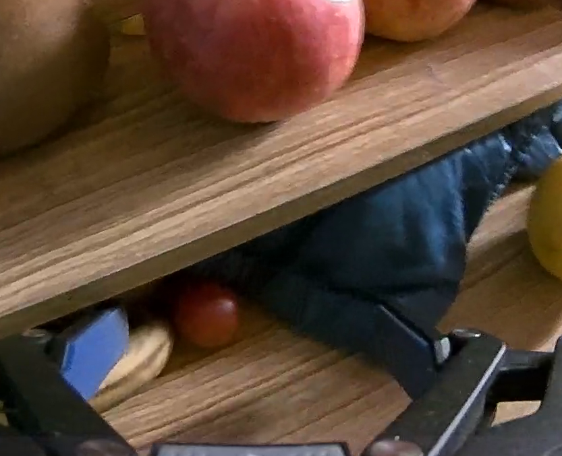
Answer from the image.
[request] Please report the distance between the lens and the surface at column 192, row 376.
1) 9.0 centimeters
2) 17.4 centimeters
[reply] 2) 17.4 centimeters
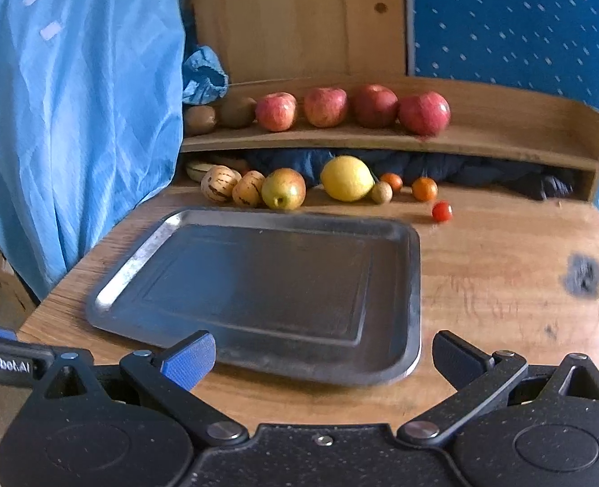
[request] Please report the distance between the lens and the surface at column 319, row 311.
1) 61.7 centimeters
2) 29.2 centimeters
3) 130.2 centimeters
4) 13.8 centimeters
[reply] 2) 29.2 centimeters
